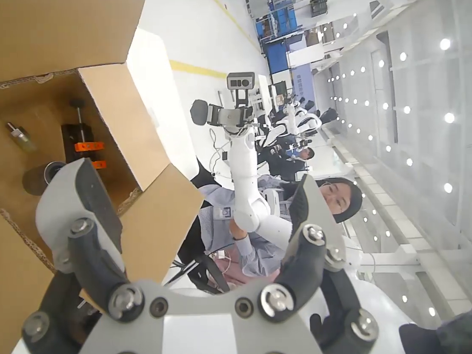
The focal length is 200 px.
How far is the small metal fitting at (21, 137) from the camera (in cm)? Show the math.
Physical size ≈ 5.7 cm
Endpoints: (12, 123), (30, 152)
Apparent size = √((30 − 12)² + (152 − 123)²) = 34 px
Depth = focal length × physical size / apparent size = 200 × 5.7 / 34 = 33.5 cm
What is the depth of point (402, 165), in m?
5.759
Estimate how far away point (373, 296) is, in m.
0.406
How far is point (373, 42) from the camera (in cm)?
590.7
